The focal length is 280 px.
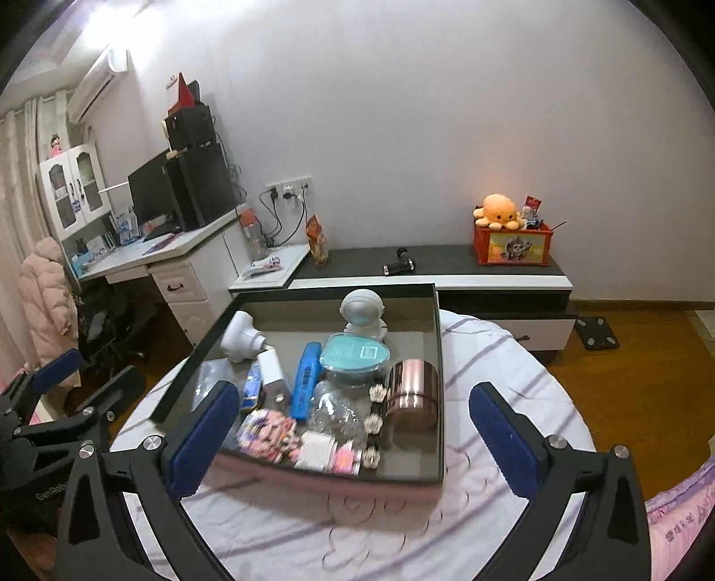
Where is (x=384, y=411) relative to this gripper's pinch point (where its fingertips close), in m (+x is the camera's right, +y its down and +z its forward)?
(0.028, 0.058, 0.103)

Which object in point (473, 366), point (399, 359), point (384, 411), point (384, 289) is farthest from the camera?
point (384, 289)

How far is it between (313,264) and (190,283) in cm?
57.5

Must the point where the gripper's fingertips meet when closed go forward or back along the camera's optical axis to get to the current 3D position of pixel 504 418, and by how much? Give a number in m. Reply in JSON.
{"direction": "back", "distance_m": 0.050}

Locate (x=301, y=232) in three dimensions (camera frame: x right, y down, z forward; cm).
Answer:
(-26.0, -37.7, 136.4)

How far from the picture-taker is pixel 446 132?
94.7 centimetres

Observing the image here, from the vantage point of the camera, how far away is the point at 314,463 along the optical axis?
0.20 metres

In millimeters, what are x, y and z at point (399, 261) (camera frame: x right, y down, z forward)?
(193, -181, 1100)

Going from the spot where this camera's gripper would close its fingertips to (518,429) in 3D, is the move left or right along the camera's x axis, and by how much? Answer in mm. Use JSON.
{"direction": "right", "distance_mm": 53}

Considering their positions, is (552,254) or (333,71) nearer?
(333,71)

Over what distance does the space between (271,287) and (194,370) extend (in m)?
0.85

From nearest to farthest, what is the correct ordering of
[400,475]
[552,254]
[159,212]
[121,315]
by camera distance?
[400,475] < [552,254] < [159,212] < [121,315]

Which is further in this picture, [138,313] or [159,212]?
[138,313]

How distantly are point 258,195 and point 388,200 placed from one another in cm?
66.3

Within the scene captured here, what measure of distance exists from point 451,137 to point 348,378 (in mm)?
1124

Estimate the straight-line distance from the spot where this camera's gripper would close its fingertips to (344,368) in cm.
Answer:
13.9

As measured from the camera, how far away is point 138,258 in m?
1.00

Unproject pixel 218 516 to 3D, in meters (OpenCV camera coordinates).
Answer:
(-0.124, 0.195, 0.177)

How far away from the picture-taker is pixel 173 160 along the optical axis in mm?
893

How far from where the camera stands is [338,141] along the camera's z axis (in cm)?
106.6

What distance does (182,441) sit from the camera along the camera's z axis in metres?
0.07

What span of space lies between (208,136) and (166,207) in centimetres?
50.0

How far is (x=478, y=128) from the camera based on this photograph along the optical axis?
2.943 ft

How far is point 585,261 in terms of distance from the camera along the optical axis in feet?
3.51

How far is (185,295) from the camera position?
1.06 m

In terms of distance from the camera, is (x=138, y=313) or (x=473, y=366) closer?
(x=473, y=366)

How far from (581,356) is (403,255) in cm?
102.7
